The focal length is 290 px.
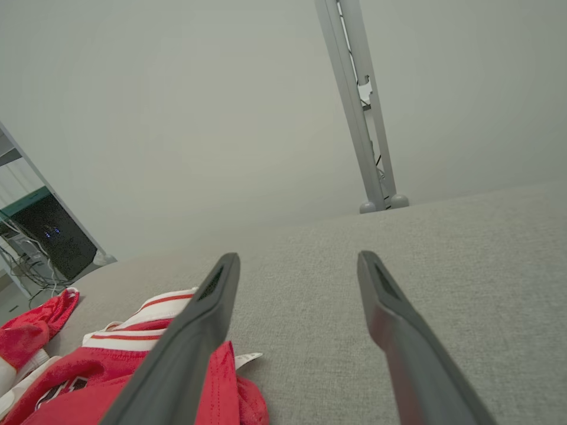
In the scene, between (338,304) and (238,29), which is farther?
(238,29)

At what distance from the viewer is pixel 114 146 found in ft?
2.620

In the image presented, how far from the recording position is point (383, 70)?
1.779 feet

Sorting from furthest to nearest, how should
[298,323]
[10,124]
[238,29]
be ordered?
[10,124], [238,29], [298,323]

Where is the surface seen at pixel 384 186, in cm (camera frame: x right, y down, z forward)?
(22.6, -5.7, 64.7)

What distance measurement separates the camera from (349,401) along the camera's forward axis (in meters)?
0.172

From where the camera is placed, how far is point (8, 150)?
3.411 feet

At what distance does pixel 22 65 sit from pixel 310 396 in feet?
3.308

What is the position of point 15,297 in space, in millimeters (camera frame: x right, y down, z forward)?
(-1612, 511, 1711)

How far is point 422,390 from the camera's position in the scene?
0.189 feet

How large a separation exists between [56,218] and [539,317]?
6.204 ft

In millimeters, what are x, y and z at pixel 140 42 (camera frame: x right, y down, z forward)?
(-299, -356, 638)

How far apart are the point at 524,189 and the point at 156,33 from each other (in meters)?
0.696

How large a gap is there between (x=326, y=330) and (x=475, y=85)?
0.520 meters

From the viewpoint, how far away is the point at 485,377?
0.155m

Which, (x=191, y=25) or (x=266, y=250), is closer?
(x=266, y=250)

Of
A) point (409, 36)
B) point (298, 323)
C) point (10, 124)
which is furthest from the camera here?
point (10, 124)

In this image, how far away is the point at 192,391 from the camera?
66mm

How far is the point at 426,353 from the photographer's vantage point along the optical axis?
0.064m

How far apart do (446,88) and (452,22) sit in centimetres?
10.0

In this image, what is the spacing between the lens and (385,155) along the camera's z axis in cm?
61.3

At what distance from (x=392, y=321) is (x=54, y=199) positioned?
6.196 feet

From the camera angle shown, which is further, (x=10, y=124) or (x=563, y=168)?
(x=10, y=124)
